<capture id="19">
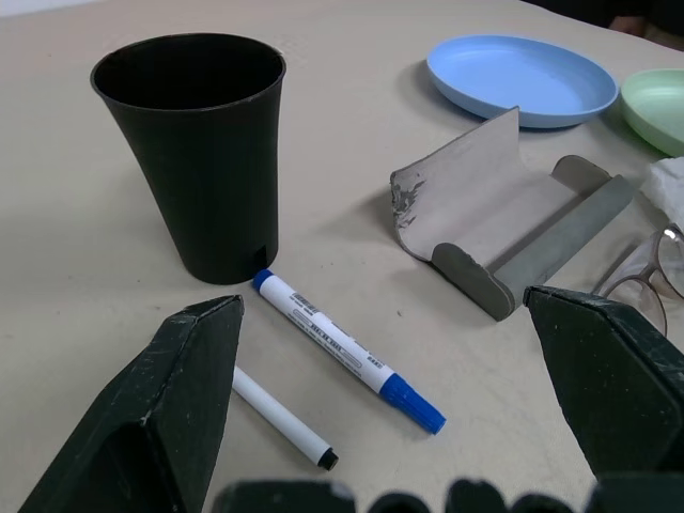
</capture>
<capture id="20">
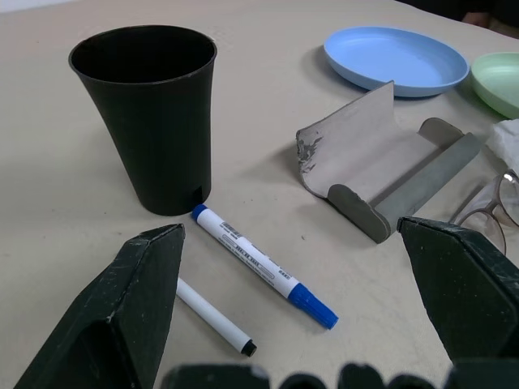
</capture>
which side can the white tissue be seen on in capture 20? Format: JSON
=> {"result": "right"}
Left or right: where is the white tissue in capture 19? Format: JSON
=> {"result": "right"}
